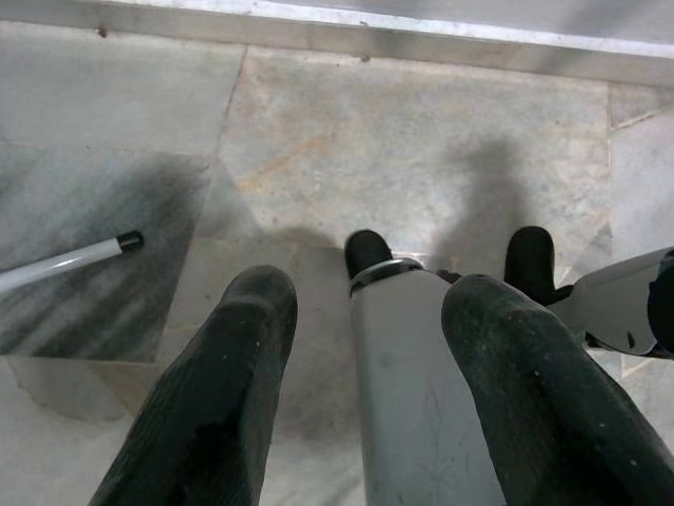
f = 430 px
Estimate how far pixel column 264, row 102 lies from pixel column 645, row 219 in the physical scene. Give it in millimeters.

~619 mm

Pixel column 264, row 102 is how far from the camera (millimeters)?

~647 mm

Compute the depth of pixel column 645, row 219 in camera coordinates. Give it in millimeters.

~674 mm

